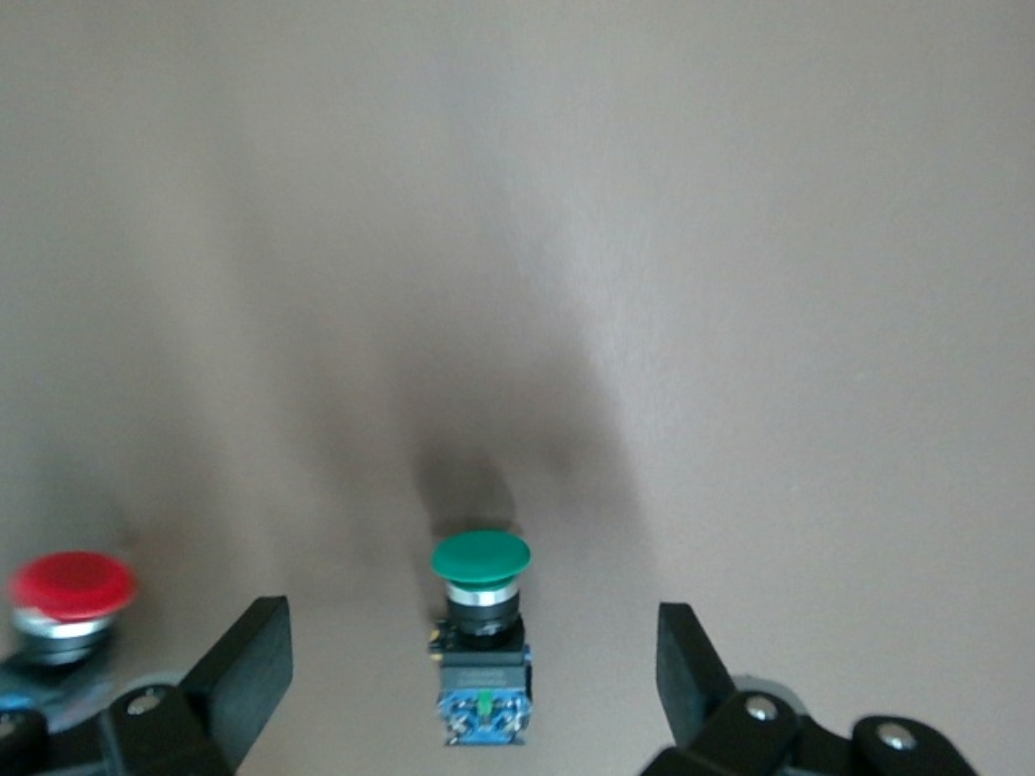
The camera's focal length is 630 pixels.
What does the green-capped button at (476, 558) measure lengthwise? 0.038 m
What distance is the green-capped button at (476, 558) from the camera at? 0.243 m
